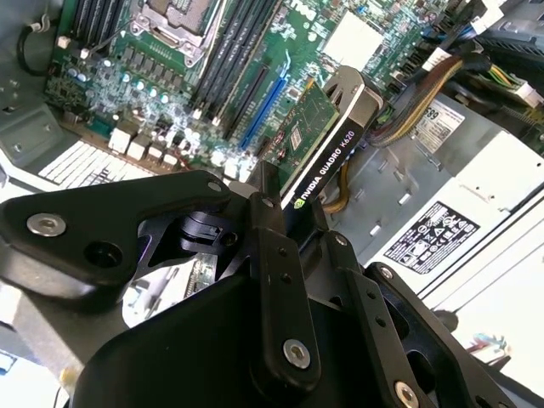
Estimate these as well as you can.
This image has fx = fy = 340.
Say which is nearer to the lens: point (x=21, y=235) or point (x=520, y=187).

point (x=21, y=235)

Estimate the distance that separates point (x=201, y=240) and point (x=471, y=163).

around 221 mm

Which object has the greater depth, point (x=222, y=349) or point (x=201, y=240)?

point (x=201, y=240)

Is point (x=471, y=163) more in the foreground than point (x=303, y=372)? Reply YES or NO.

NO

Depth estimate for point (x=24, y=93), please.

around 300 mm

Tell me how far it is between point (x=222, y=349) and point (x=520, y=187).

around 278 mm

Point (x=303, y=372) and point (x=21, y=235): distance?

around 57 mm

